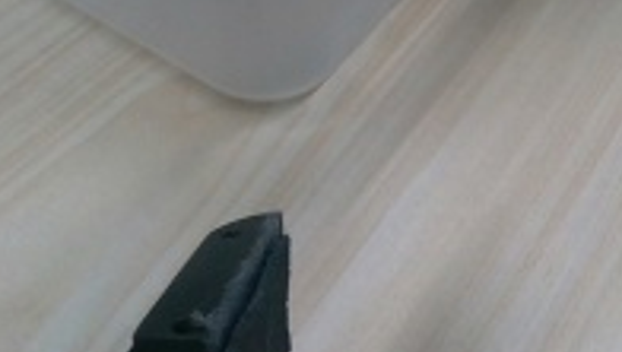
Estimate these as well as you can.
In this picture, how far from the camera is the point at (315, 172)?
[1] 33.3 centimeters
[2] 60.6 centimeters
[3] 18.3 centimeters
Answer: [3]
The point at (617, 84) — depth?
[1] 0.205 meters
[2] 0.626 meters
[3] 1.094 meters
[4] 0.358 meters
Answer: [1]
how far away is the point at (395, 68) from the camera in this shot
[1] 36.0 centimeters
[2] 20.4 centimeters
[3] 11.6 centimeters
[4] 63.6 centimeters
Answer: [2]
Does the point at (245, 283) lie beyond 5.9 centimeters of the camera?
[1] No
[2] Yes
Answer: [2]
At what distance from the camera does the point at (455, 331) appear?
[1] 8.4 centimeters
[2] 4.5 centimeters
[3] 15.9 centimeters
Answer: [3]
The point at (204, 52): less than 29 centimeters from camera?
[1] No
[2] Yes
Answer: [2]
